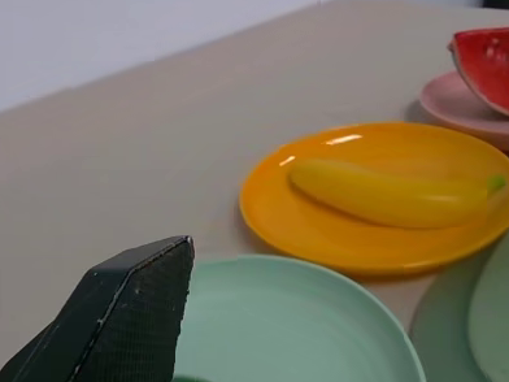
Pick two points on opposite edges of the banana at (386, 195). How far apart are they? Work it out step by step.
Physical span: about 13.2 cm
Edges: (296, 187), (486, 205)
Span in pixels = sqrt((486 - 296)^2 + (205 - 187)^2) = 191 px
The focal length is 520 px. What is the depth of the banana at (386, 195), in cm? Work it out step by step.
Distance = focal length * physical span / span in pixels = 520 * 13.2 / 191 = 35.9 cm
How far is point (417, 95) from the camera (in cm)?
52.7
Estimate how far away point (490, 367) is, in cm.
23.6
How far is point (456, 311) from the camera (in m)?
0.270
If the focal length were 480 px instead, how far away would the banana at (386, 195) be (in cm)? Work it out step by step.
Distance = focal length * physical span / span in pixels = 480 * 13.2 / 191 = 33.2 cm
